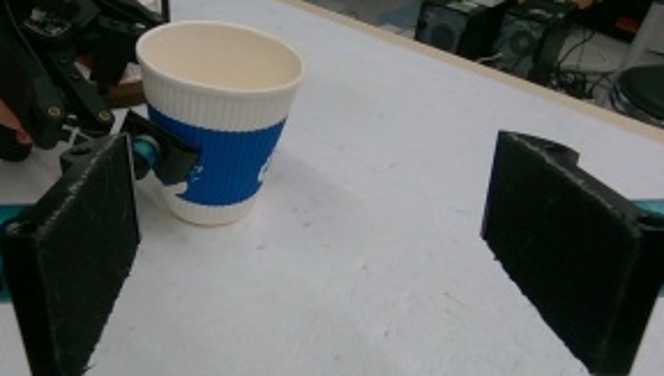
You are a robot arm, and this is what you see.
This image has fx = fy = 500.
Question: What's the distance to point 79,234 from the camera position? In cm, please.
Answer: About 7.7 cm.

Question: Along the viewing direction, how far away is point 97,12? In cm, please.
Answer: 26.2 cm, roughly.

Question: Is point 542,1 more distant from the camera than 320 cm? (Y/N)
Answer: N

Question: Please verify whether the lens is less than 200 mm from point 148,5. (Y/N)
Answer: N

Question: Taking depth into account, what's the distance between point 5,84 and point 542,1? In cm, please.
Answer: ~192.1 cm

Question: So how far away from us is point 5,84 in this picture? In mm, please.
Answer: Approximately 212 mm.

